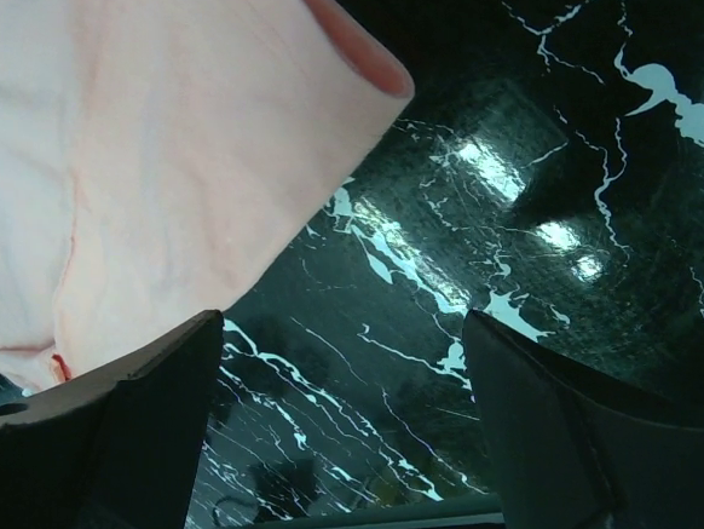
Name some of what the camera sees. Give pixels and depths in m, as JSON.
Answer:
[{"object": "salmon cloth", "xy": [138, 148], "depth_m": 0.219}]

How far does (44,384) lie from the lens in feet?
1.722

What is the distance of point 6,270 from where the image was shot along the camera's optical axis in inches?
15.08

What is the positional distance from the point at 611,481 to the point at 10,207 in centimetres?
37.0

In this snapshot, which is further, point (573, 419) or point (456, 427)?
point (456, 427)

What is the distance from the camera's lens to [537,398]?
92 mm

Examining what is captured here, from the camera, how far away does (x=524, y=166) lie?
145mm

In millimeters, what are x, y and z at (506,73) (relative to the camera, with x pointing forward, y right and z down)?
(131, 43, -53)

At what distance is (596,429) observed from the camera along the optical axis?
7.1 centimetres

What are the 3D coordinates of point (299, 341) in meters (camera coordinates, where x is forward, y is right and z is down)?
(0.257, -0.029, 0.042)

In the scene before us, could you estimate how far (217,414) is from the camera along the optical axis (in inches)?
14.54

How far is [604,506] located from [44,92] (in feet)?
0.885

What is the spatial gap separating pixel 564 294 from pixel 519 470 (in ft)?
0.267

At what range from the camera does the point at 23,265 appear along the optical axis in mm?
361

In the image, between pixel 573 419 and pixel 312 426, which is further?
pixel 312 426

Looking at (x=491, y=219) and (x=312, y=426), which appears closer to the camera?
(x=491, y=219)

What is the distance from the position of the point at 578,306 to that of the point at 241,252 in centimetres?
14.8

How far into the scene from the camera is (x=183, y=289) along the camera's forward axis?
10.82 inches
